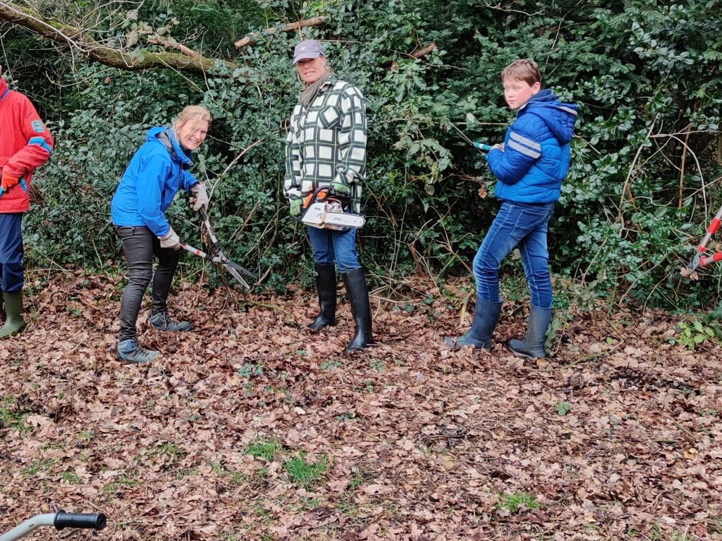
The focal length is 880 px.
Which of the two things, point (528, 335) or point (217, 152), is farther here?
point (217, 152)

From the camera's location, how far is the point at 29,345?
5.97m

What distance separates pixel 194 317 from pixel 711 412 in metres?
3.50

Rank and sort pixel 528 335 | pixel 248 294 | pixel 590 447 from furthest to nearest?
1. pixel 248 294
2. pixel 528 335
3. pixel 590 447

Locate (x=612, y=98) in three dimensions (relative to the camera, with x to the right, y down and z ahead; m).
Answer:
(1.84, -1.28, 6.77)

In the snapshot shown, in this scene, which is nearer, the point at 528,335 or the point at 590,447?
the point at 590,447

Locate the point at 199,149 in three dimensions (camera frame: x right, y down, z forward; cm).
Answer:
(-134, -101, 718)

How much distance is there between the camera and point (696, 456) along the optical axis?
4.64 metres

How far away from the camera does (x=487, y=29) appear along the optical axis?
24.0 ft

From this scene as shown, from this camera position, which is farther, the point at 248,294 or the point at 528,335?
the point at 248,294

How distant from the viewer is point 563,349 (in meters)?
6.04

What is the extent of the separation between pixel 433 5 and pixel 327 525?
186 inches

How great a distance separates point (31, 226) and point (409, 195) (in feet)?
10.9

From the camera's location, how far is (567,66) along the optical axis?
22.8 feet

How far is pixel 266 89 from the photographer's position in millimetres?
6902

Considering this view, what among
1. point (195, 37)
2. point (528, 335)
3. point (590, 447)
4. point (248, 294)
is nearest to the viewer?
point (590, 447)

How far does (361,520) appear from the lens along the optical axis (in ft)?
13.1

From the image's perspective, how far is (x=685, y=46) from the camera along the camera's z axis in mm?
6619

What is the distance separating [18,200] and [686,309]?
478 centimetres

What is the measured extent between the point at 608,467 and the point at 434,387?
1.21m

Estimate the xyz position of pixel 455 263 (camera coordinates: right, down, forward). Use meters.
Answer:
(0.78, -0.06, 7.56)

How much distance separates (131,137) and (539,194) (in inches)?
138

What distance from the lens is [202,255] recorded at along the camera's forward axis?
19.7 ft
